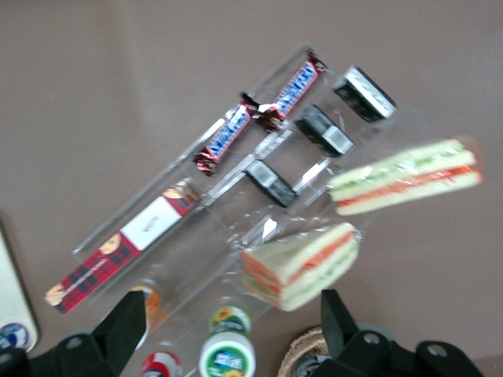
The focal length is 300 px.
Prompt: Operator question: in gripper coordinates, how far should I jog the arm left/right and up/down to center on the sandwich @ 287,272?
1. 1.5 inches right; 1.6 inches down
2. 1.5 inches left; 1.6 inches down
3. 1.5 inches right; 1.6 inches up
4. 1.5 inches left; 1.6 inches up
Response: 1

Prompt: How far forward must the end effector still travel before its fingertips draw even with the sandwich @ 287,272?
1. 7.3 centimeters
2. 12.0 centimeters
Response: 2

